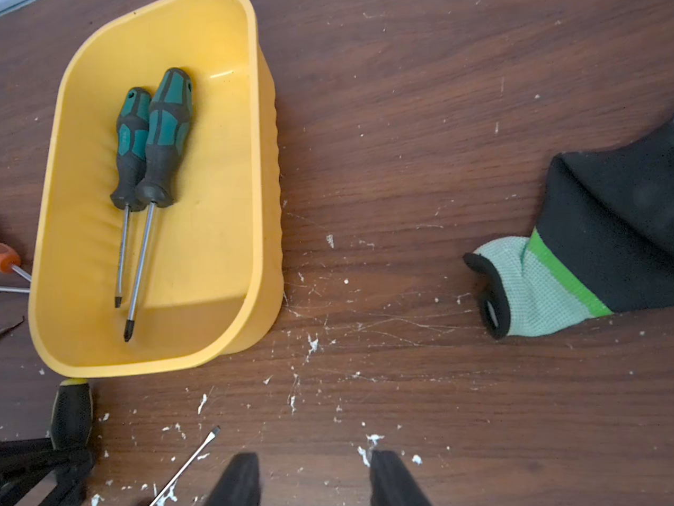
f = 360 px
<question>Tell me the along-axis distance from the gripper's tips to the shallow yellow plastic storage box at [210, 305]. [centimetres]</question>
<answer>16.6 cm.</answer>
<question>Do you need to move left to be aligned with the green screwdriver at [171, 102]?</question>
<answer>Yes.</answer>
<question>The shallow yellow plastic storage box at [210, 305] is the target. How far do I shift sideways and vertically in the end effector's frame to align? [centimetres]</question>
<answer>7.4 cm to the left and 5.3 cm down.</answer>
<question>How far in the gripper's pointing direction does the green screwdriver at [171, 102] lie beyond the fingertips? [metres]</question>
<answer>0.250 m.</answer>
